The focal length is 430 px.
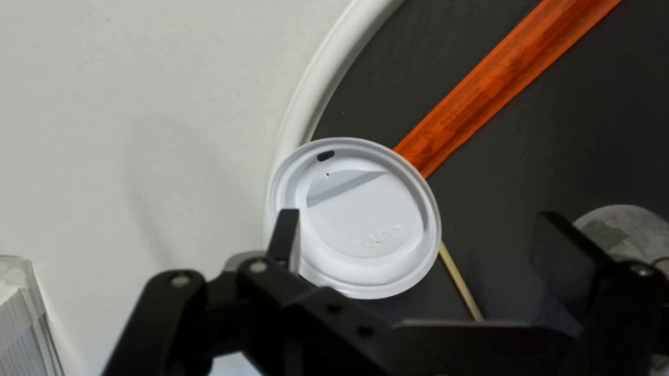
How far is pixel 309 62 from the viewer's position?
9.29 inches

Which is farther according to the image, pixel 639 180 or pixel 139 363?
pixel 639 180

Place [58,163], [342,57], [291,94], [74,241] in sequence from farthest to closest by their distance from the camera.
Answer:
[74,241]
[58,163]
[291,94]
[342,57]

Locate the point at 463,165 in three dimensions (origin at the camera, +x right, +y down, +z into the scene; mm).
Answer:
(70, -12, 235)

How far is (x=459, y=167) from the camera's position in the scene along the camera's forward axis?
23.6 centimetres

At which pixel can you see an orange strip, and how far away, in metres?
[499,75], 0.214 metres

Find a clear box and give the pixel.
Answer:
(5, 326)

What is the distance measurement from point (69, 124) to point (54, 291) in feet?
0.442

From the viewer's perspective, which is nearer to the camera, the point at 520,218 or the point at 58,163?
the point at 520,218

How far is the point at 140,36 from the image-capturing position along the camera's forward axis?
23.8 cm

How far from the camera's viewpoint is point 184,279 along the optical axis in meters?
0.107

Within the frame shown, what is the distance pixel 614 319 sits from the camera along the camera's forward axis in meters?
0.089

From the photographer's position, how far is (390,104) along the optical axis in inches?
8.96

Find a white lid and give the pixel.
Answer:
(360, 220)

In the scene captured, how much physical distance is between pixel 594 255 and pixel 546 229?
24 millimetres

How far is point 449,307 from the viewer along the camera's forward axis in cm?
26.9

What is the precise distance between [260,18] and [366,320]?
0.618ft

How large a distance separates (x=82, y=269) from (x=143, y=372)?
0.884 ft

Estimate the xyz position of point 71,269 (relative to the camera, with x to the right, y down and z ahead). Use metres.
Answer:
(-0.187, 0.058, 0.308)

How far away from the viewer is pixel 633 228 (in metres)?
0.216
